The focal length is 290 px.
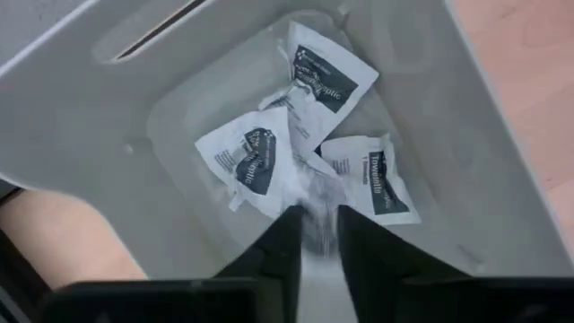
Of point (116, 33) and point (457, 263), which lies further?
point (457, 263)

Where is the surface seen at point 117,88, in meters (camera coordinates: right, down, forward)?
(-0.073, -0.032, 0.122)

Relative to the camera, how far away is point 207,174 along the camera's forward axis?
0.165 meters

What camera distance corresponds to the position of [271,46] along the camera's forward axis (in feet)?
0.491

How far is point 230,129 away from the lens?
14.2 centimetres

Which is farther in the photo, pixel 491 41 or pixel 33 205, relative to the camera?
pixel 33 205

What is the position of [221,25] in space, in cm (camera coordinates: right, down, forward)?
(-2.9, -5.9, 12.3)

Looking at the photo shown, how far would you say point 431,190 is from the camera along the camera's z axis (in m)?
0.162

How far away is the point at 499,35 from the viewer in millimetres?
145

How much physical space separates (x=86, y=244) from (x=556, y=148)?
0.912ft

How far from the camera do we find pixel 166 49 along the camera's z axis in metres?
0.116

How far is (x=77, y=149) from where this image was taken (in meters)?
0.115

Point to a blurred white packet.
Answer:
(314, 213)

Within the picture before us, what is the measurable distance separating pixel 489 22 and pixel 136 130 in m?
0.189

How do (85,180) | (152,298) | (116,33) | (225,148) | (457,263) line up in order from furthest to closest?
1. (457,263)
2. (225,148)
3. (85,180)
4. (116,33)
5. (152,298)

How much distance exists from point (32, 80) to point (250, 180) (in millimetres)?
87

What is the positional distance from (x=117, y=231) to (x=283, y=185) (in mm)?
72

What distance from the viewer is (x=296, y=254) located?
77mm
